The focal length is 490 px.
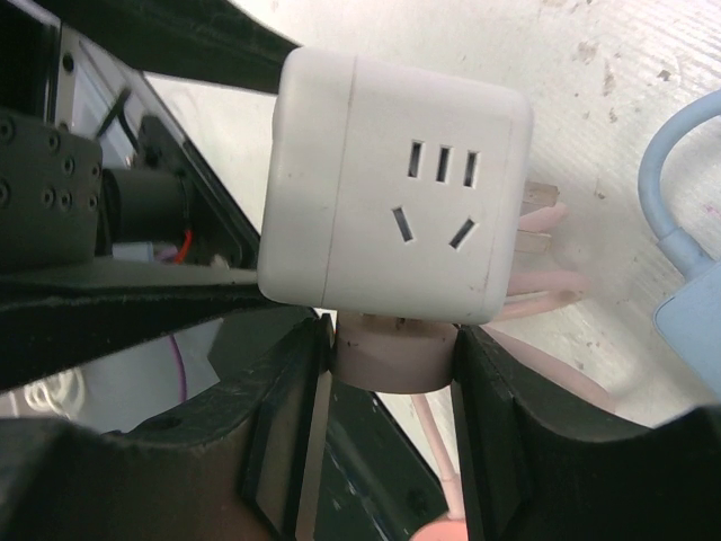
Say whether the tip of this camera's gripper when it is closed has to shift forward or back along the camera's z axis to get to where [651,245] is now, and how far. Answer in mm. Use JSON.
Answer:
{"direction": "forward", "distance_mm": 35}

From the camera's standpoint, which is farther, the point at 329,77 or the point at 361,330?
the point at 361,330

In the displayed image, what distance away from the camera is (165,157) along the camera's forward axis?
0.446m

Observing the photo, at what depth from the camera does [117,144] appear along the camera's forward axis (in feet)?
1.675

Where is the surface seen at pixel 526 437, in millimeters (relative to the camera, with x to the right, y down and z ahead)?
(22, 23, 64)

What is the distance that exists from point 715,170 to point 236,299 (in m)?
0.171

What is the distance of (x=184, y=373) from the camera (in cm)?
48.0

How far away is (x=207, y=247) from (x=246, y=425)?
14.15 inches

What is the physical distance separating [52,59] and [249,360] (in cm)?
28.4

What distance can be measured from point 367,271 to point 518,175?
0.040 metres

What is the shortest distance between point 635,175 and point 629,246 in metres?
0.028

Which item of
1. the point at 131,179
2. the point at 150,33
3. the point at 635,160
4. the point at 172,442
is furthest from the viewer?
the point at 131,179

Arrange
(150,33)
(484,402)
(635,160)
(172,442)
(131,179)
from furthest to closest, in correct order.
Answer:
(131,179) > (635,160) > (150,33) > (484,402) > (172,442)

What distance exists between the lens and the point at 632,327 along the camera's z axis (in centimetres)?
19.2

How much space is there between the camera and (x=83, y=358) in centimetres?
11.1

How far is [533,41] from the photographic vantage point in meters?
0.210

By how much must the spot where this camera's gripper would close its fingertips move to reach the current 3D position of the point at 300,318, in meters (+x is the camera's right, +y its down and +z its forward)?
(-0.050, 0.015, 0.198)

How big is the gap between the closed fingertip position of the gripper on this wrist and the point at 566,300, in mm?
103

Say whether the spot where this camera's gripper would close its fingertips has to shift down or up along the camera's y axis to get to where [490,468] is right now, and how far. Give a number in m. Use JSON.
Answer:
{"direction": "down", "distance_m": 0.017}

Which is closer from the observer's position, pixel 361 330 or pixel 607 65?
pixel 361 330

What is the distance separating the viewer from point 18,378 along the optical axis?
10.2cm

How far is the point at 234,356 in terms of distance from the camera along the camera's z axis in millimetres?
411

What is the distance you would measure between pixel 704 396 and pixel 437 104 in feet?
0.525

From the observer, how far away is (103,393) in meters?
0.652

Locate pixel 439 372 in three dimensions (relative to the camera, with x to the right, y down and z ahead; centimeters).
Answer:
(2.1, 2.7, 12.7)

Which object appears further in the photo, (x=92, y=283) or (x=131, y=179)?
(x=131, y=179)

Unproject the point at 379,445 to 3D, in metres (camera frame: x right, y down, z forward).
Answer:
(0.012, 0.109, 0.305)
